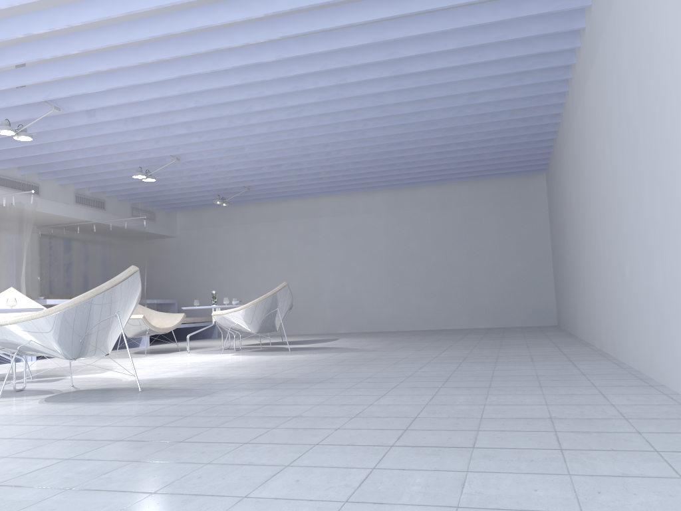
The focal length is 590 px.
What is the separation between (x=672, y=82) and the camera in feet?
7.69

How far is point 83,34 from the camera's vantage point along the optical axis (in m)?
4.43

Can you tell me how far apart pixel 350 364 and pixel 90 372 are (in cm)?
219

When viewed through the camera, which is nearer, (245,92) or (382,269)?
(245,92)

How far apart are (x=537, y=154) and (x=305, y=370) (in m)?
5.69

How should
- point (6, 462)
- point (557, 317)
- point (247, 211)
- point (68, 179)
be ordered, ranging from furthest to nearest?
point (247, 211), point (557, 317), point (68, 179), point (6, 462)

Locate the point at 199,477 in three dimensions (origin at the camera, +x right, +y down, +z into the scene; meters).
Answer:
(-0.38, 0.60, 1.59)

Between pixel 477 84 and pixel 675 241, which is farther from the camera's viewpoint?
pixel 477 84

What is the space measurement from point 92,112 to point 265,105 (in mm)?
1804

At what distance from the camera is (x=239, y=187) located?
32.1 feet

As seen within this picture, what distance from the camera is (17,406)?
123 inches

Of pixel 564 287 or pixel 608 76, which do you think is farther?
pixel 564 287

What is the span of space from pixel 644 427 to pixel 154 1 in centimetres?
367

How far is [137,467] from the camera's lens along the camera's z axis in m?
1.73

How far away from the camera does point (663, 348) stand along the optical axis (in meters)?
2.79

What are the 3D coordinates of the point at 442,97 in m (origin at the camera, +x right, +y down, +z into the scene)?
(1.06, -1.64, 6.11)

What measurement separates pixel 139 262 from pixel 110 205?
1.48 metres

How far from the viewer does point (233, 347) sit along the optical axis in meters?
7.60

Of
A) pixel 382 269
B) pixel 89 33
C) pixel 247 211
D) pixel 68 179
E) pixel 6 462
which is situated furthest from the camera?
pixel 247 211

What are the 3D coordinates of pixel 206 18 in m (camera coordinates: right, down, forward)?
(-0.94, -1.66, 4.14)

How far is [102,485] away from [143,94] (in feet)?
15.1

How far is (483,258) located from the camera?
1007cm

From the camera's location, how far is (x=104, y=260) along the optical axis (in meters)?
9.20
